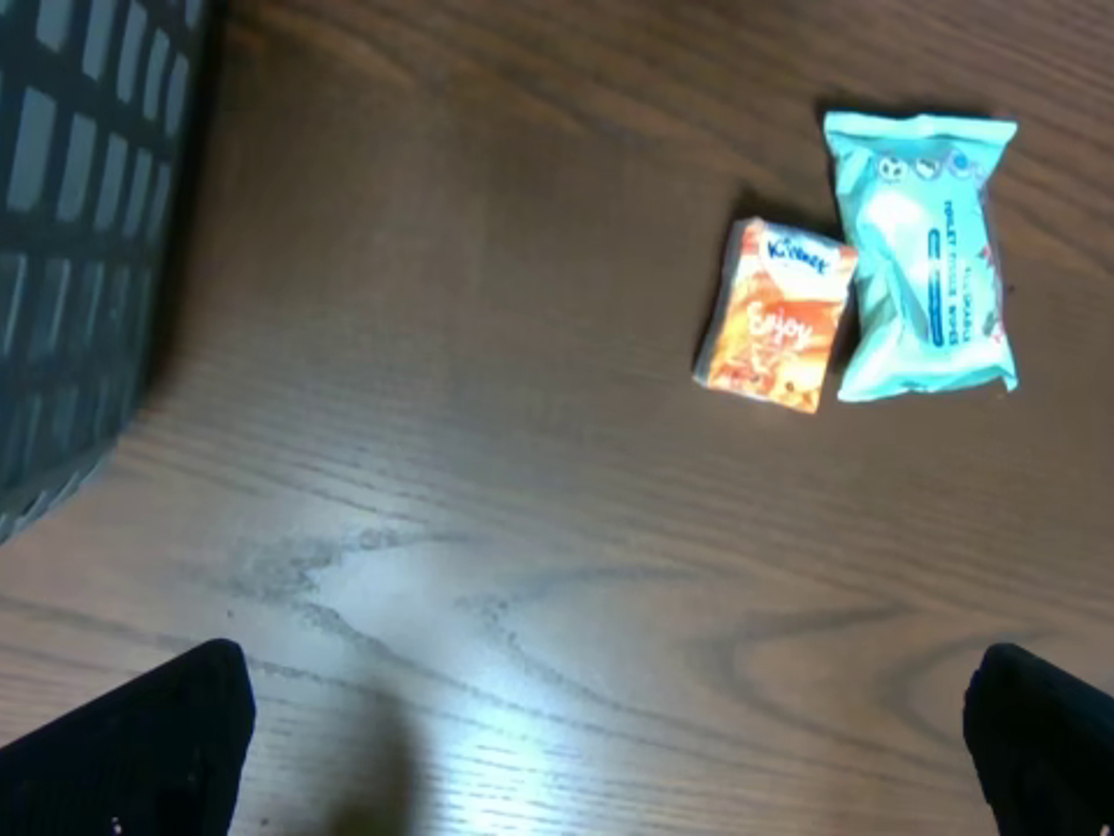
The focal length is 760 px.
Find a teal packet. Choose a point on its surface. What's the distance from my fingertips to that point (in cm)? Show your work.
Where the fingertips would meet: pixel (597, 686), depth ≈ 9.5 cm
Teal packet: pixel (915, 163), depth ≈ 31.0 cm
Ahead = object depth - fingertip depth = 31.0 - 9.5 = 21.5 cm
Right of the fingertips ≈ 12.9 cm
Down from the fingertips ≈ -14.0 cm
Straight-line distance = √(ahead² + right² + down²) = √(21.5² + 12.9² + (-14.0)²) = 28.7 cm
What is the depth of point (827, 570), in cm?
36.4
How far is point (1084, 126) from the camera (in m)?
0.357
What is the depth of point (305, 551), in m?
0.325
